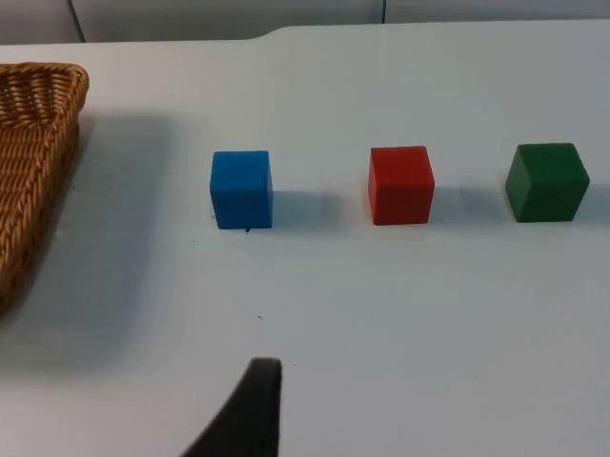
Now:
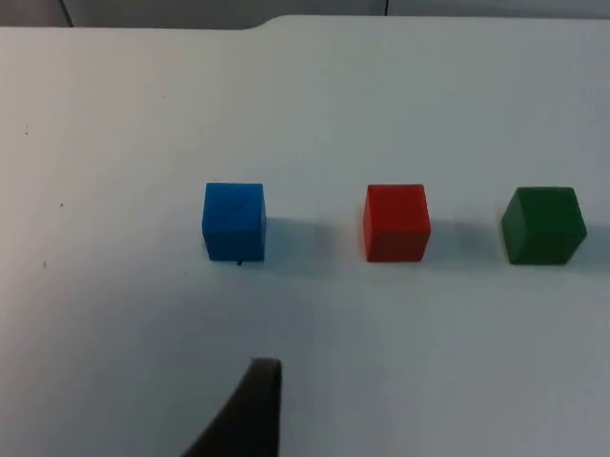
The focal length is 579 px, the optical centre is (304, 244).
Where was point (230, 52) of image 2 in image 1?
[236, 59]
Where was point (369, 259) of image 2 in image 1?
[375, 222]
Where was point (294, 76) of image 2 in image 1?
[297, 75]
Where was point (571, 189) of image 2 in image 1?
[571, 144]
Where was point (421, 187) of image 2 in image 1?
[424, 148]
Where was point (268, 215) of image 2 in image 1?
[274, 186]
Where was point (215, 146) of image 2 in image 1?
[223, 133]
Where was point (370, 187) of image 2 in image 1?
[373, 149]
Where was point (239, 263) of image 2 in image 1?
[247, 230]
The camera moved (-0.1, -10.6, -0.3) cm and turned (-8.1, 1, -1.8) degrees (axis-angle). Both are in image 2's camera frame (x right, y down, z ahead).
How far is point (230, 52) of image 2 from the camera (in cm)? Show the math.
Same point in image 1: (236, 59)
Lens distortion: small
With the camera's turn undone = (236, 59) rotated by (8.1, -1, 1.8) degrees = (229, -39)
Shift in y = -39 - 52 = -91 px
Pixels from centre = -39 - 244 = -283 px
Depth = (focal length * move down - pixels from centre * move ahead) / shift = (579 * (-10.6) - (-283) * (-0.3)) / (-91) = (-6137.4 - 84.9) / (-91) = -6222.3 / (-91) = 68.4 cm
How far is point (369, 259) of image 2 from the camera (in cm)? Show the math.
Same point in image 1: (375, 222)
Lens distortion: small
With the camera's turn undone = (375, 222) rotated by (8.1, -1, 1.8) degrees = (368, 141)
Shift in y = 141 - 259 = -118 px
Pixels from centre = 141 - 244 = -103 px
Depth = (focal length * move down - pixels from centre * move ahead) / shift = (579 * (-10.6) - (-103) * (-0.3)) / (-118) = (-6137.4 - 30.9) / (-118) = -6168.3 / (-118) = 52.3 cm
